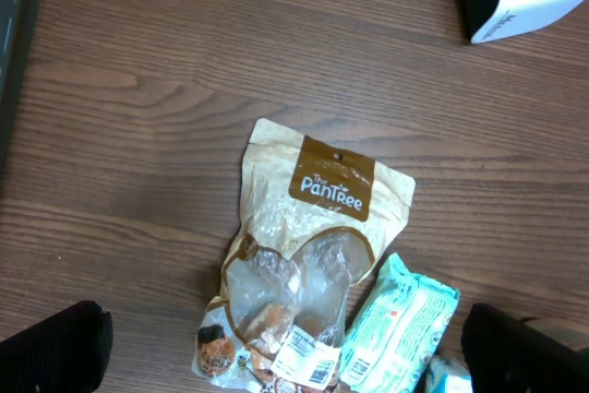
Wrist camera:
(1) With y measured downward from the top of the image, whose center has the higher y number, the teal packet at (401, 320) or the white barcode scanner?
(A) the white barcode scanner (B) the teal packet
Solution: (B) the teal packet
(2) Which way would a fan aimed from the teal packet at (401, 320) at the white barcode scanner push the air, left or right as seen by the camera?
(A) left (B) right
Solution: (B) right
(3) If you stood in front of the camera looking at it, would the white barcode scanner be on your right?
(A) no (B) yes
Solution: (A) no
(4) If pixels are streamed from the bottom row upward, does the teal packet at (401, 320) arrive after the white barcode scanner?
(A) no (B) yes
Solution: (A) no
